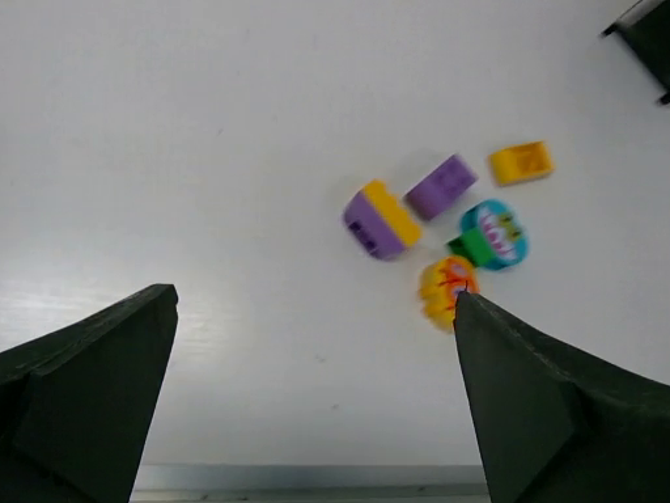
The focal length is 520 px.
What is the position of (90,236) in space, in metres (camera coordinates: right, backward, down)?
(-0.192, -0.402, -0.012)

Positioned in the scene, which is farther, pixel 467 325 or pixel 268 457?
pixel 268 457

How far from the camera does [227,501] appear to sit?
0.393m

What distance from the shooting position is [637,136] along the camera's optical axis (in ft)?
1.828

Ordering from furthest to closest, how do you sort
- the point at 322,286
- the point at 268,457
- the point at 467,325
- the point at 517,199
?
the point at 517,199 → the point at 322,286 → the point at 268,457 → the point at 467,325

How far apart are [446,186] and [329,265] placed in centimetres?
12.2

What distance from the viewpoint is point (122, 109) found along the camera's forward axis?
429 mm

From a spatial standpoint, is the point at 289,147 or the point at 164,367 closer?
the point at 164,367

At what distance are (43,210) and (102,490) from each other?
35.2cm

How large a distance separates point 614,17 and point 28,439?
0.698m

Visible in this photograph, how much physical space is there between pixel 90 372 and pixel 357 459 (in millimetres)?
353

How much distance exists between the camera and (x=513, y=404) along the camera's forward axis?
10.1 cm

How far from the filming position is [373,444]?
42.1cm

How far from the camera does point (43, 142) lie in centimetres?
40.8

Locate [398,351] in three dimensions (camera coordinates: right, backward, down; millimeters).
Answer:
(54, -442, 86)

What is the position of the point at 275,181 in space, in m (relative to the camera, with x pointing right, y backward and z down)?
(-0.052, -0.447, -0.061)

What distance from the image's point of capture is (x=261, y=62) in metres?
0.468

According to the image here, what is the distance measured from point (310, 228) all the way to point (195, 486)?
22.2 centimetres

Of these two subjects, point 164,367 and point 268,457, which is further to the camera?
point 268,457

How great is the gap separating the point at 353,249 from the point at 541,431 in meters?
0.365

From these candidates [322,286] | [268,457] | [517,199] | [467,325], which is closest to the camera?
[467,325]

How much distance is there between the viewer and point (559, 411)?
81 millimetres

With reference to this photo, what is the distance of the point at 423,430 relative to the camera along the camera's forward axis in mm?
433
